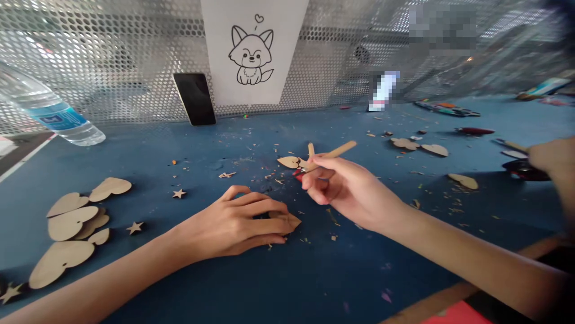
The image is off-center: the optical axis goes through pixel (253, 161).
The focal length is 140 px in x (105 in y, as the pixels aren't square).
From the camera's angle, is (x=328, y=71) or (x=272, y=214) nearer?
(x=272, y=214)

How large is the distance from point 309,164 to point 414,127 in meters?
0.579

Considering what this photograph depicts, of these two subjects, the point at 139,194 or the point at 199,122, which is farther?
the point at 199,122

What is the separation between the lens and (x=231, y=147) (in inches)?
14.26

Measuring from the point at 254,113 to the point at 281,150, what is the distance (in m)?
0.247

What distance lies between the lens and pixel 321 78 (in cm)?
45.6

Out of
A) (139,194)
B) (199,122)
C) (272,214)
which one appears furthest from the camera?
(199,122)

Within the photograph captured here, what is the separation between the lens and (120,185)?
0.826 feet

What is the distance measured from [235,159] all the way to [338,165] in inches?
8.33

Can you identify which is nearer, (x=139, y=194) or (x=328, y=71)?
(x=139, y=194)

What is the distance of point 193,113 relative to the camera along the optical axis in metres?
0.398

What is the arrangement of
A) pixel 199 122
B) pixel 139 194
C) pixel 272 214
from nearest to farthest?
pixel 272 214
pixel 139 194
pixel 199 122

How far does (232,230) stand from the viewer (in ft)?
0.513

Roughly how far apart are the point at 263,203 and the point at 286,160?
6.85 inches

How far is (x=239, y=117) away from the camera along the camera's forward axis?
491mm

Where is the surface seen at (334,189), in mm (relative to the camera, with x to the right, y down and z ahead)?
(119, 54, 209)

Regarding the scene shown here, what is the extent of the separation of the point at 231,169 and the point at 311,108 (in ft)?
1.547

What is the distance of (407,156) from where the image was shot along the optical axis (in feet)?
1.190

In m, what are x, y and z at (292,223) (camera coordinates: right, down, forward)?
(0.057, 0.119, 0.206)

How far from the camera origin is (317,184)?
0.204 m

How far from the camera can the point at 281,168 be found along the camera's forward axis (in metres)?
0.308

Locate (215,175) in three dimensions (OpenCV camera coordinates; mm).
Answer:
(-76, 37, 290)

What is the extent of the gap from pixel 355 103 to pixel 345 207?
2.296 feet
